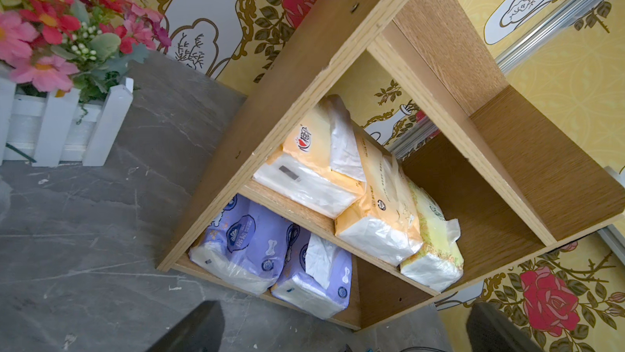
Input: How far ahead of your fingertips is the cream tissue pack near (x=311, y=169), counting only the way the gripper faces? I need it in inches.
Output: 5.4 in.
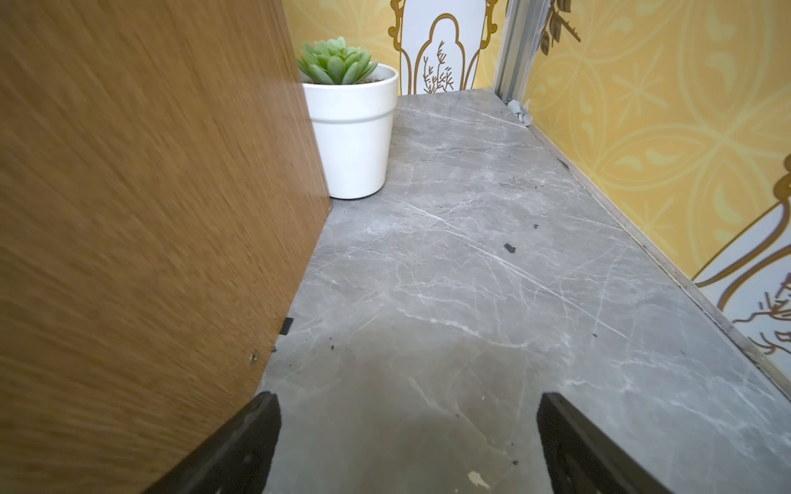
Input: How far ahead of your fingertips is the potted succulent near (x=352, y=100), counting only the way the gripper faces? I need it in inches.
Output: 6.1 in.
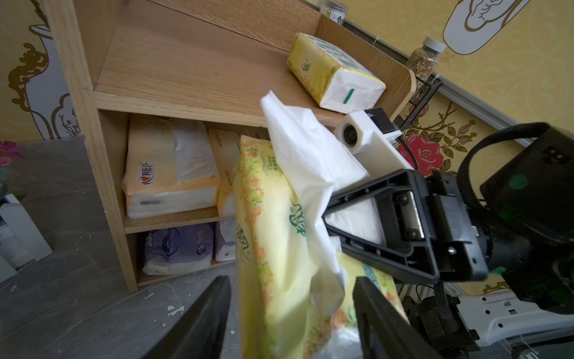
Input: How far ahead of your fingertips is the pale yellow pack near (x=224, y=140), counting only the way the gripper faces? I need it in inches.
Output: 9.2 in.
